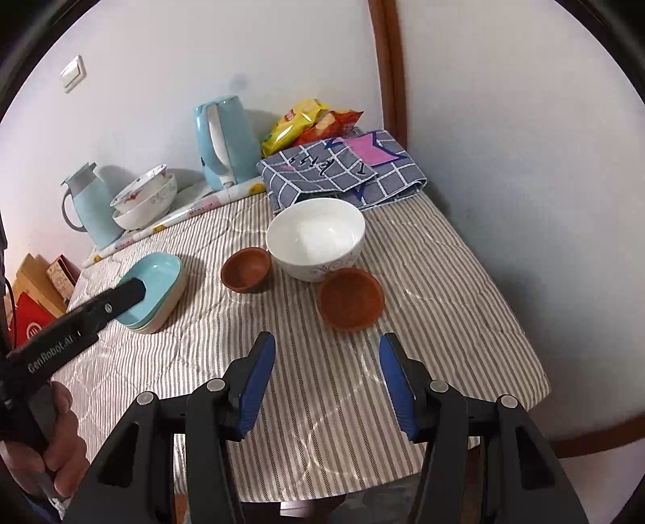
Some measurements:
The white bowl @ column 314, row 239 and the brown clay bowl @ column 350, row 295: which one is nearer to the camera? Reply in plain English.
the brown clay bowl
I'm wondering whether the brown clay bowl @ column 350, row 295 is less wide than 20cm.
yep
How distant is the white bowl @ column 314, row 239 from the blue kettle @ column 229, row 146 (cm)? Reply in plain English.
Roughly 29.3cm in a straight line.
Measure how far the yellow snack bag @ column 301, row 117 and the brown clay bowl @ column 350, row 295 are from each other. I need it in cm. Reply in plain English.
42.1cm or so.
